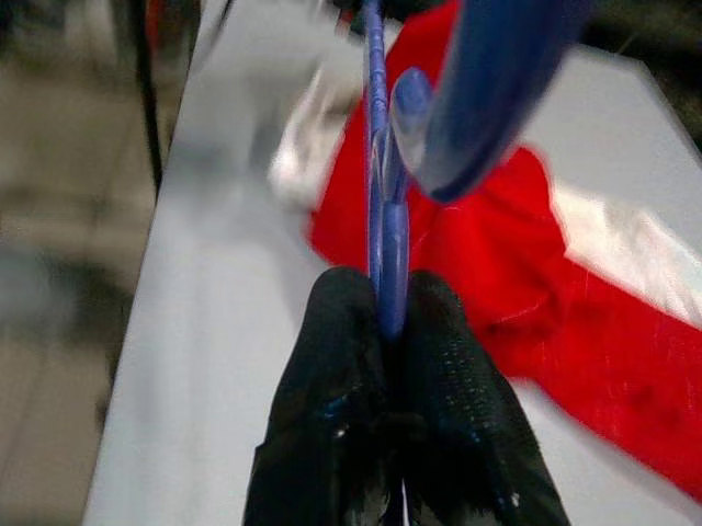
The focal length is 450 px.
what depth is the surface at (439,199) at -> 7.0 cm or so.
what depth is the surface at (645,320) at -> 38.3 cm or so.
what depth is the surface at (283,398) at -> 6.2 cm or so.
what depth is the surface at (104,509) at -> 21.7 cm or so.
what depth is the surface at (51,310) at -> 89.4 cm or so.
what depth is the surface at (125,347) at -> 26.2 cm or so.
